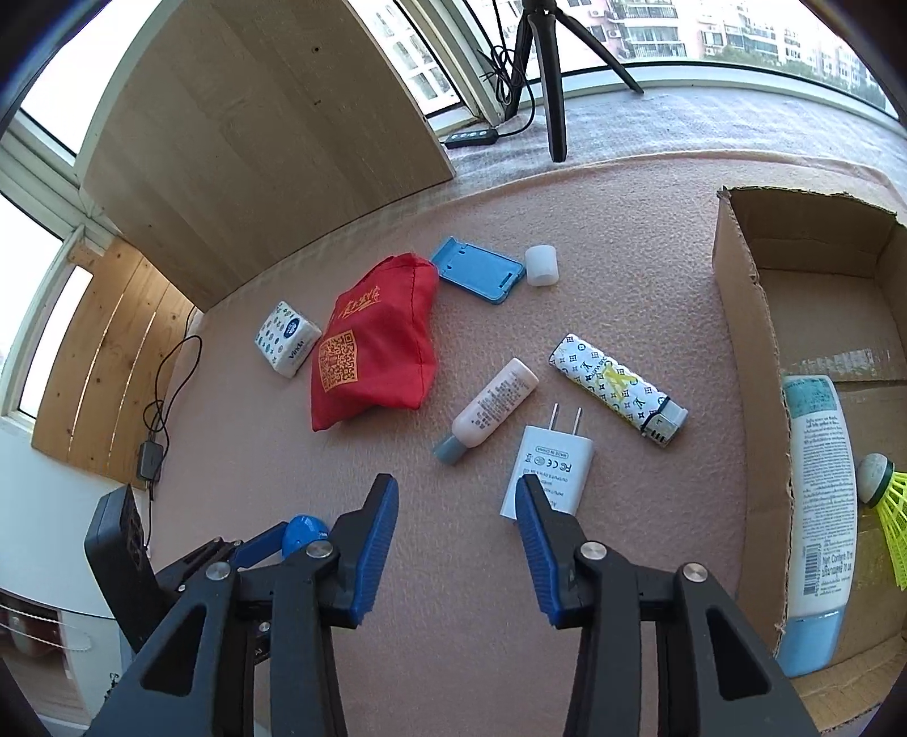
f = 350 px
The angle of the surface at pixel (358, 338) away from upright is 64 deg.
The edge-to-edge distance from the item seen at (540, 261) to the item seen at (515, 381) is 6.2 centimeters.
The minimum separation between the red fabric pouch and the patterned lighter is 7.4 centimeters.
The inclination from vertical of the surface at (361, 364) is 69 deg.
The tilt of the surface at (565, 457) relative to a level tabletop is 2 deg.
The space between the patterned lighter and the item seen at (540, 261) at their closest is 4.8 centimeters.
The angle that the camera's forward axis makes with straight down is 37 deg.
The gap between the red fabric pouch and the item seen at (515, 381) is 2.7 centimeters.
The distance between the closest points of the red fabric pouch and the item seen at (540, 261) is 6.0 centimeters.
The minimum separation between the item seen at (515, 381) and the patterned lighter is 1.2 centimeters.
